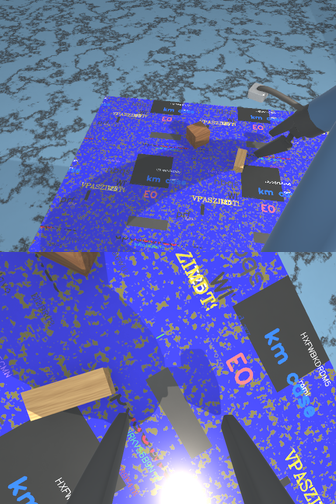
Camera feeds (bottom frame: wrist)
From where the camera stands, is the spot at column 287, row 253 or the block at column 68, row 393 closer?

block at column 68, row 393

what is distance of the spot at column 283, row 321 to the camera
(Unit: cm) Digits only.

17.4

How far back from the spot at column 138, row 273 is the spot at column 333, row 304 along the optical axis, in cm? Digits only.

92.5

i need the depth for the spot at column 194, row 375
(Unit: cm) Digits only.

16.7

Depth estimate for the spot at column 18, row 358, please. (Unit: cm) Digits only.

15.0

The block at column 68, row 393 is how far from the spot at column 18, row 358, in cm? Digits only.

5.7

How far into the scene is the spot at column 241, row 304, counting from the camera, in cm? Digits only.

16.9

I want to know how far the spot at column 138, row 273 is from the spot at column 194, row 375. (Unit: cm) Digits only.

10.5

